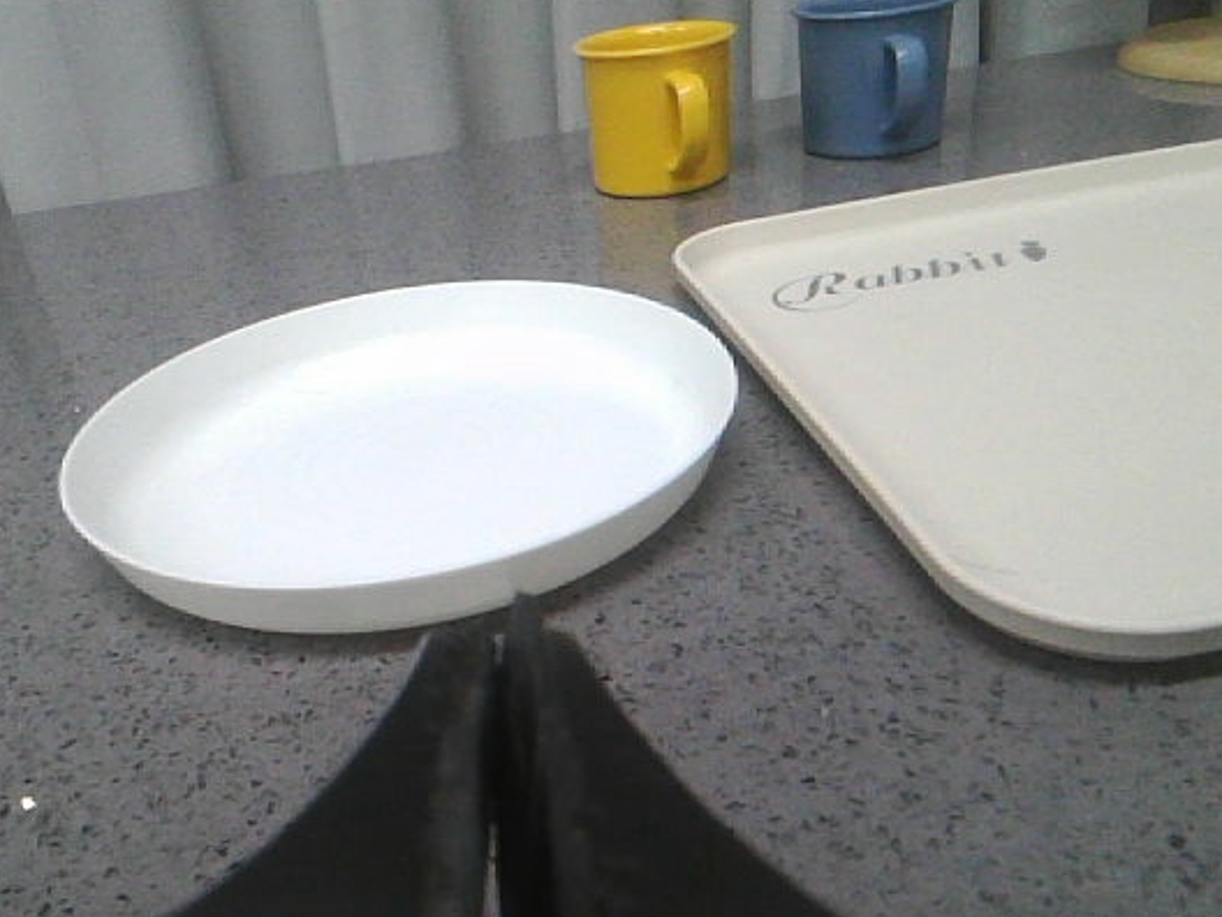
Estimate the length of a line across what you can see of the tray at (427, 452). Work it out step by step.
Actual size ≈ 16.9 cm
Opposite edges: (70, 520), (734, 395)
Size in the image = √((734 - 70)² + (520 - 395)²) = 676 px
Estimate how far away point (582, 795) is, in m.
0.08
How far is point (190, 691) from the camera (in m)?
0.24
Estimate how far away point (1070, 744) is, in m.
0.20
